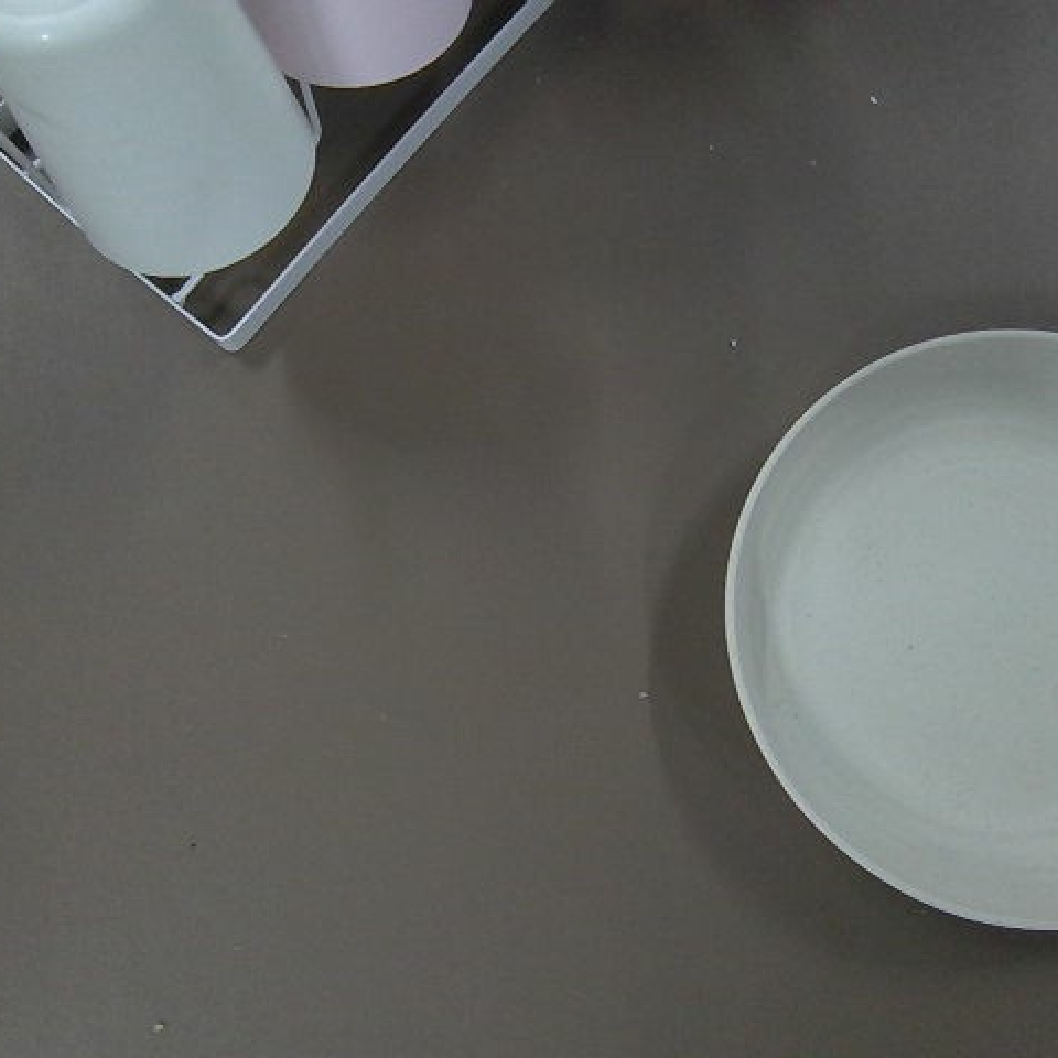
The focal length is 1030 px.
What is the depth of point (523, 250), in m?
0.389
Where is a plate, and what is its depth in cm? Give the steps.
Position in the image: (966, 594)
Edges: (964, 336), (964, 915)
Span in the image = 915 - 336 = 579 px
Physical span ≈ 19.4 cm
Distance from the camera = focal length × physical span / span in the image = 1030 × 19.4 / 579 = 34.5 cm
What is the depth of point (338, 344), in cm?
38.7
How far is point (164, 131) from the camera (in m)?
0.258
